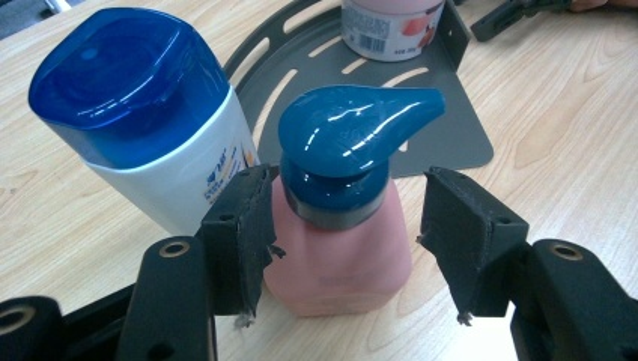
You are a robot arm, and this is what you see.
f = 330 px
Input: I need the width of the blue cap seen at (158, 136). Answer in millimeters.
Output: 43 mm.
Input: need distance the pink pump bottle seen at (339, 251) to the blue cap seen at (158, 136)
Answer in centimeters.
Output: 7.2 cm.
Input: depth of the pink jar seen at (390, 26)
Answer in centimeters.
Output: 27.6 cm.
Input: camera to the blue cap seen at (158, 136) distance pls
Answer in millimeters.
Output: 87 mm.
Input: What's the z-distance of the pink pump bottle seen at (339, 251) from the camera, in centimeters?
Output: 12.2 cm.
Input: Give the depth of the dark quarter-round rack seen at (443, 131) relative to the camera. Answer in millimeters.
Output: 270 mm.
